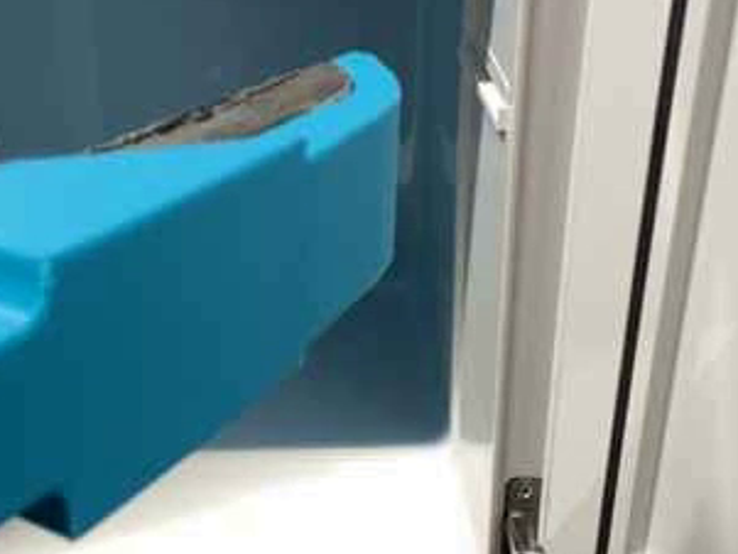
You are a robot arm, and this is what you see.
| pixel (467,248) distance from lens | 0.344 meters. |
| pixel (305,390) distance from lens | 0.442 meters. |
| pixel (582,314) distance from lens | 0.274 meters. |
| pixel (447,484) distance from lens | 0.389 meters. |
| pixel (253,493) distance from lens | 0.389 meters. |
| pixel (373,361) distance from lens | 0.459 meters. |
